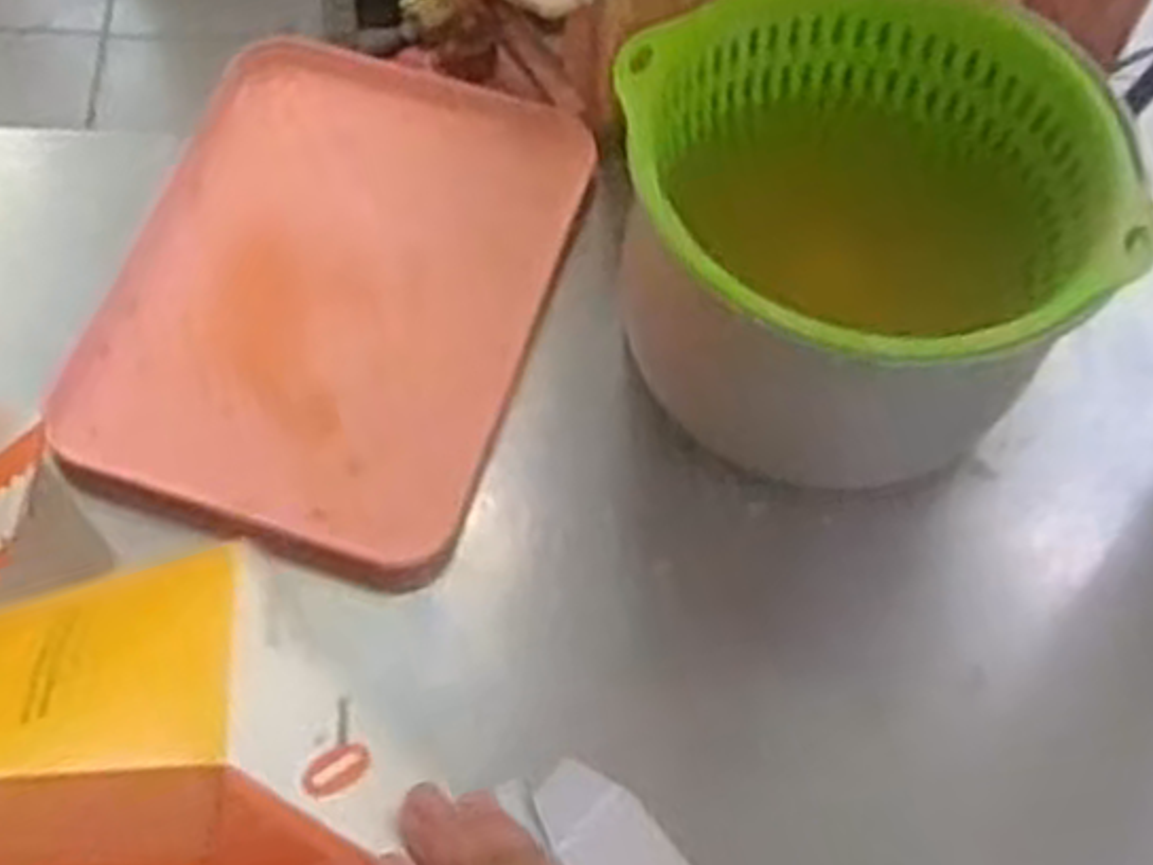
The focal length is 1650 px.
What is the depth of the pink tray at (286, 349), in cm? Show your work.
Opposite edges: (405, 63), (230, 534)
Actual span ≈ 26.9 cm
Span in pixels = √((405 - 230)² + (534 - 63)²) = 502 px
Depth = focal length · actual span / span in pixels = 1650 · 26.9 / 502 = 88.4 cm
